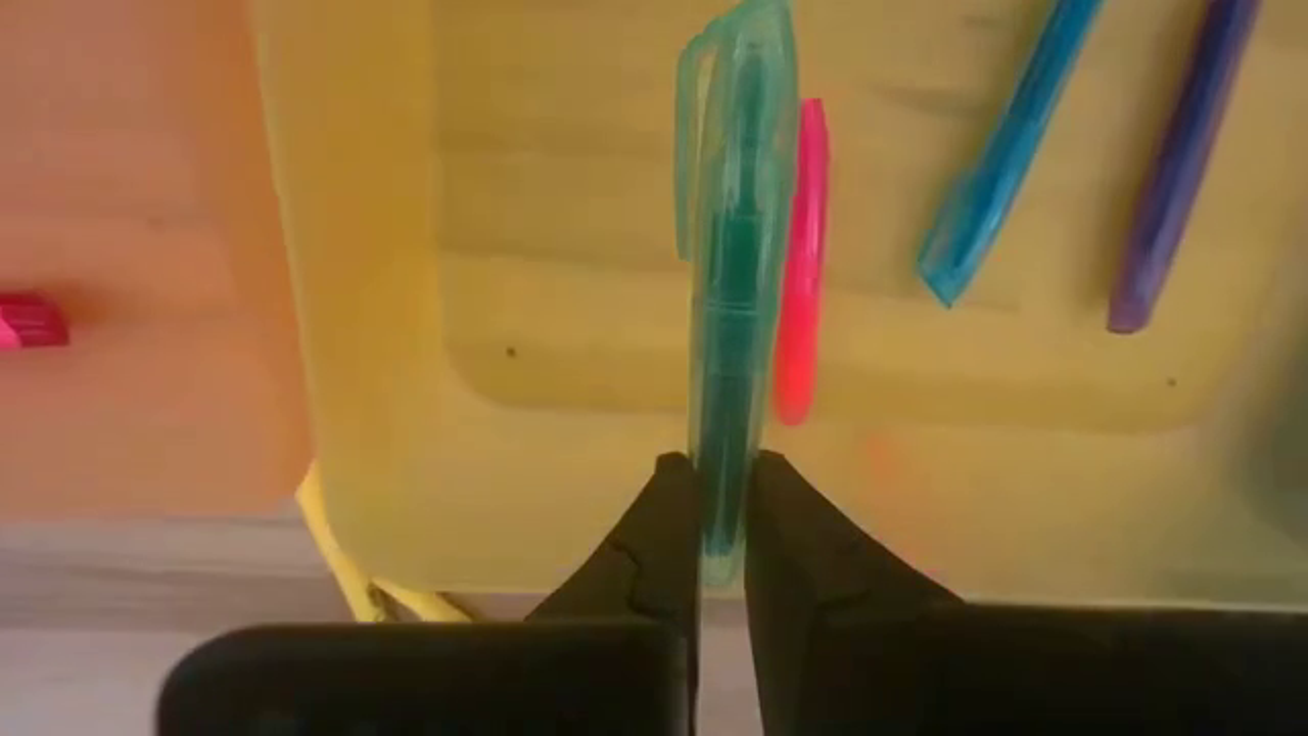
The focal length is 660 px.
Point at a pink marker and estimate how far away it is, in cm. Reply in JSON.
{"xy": [802, 293], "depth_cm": 17.5}
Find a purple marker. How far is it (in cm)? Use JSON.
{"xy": [1165, 205], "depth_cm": 17.2}
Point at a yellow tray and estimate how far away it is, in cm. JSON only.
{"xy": [1029, 442], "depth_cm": 21.0}
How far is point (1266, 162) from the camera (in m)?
0.176
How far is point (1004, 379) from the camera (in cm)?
20.0
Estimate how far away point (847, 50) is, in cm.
16.0
